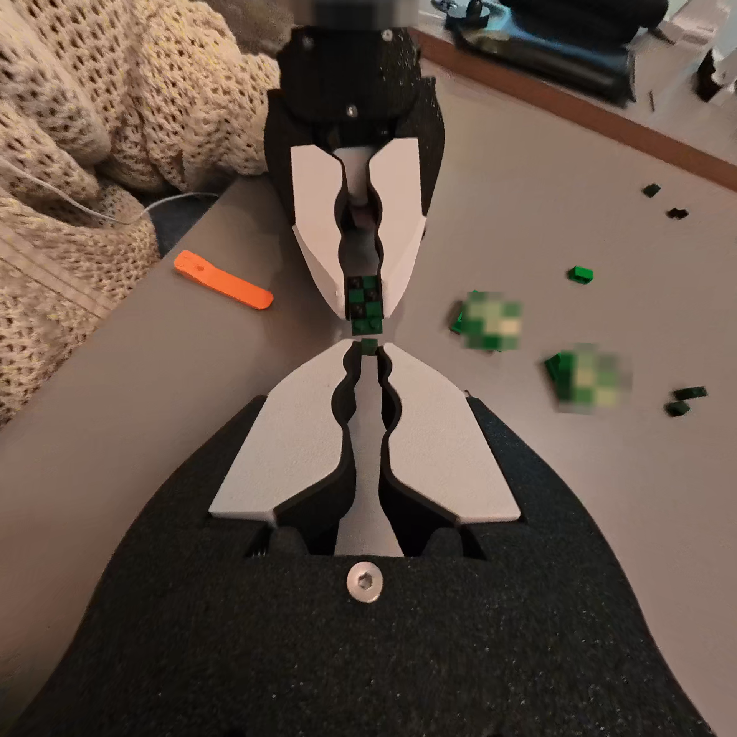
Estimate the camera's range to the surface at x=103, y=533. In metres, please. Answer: About 0.17 m.
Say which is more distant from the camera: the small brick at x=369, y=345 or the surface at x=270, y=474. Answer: The small brick at x=369, y=345.
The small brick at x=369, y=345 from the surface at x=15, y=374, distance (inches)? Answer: About 8 in.
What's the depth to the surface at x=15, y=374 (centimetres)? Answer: About 18 cm.
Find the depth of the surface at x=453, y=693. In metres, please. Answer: About 0.04 m.
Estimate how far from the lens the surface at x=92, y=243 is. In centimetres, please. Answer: About 20 cm.
